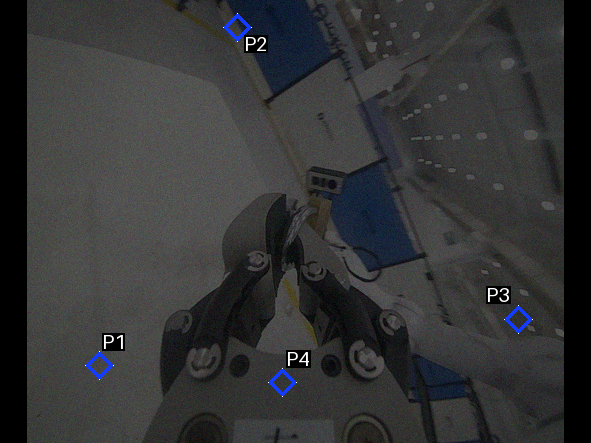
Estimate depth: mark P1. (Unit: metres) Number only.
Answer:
0.22
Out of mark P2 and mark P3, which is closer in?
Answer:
mark P2
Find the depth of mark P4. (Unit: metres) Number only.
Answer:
0.06
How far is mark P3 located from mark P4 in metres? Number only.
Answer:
7.54
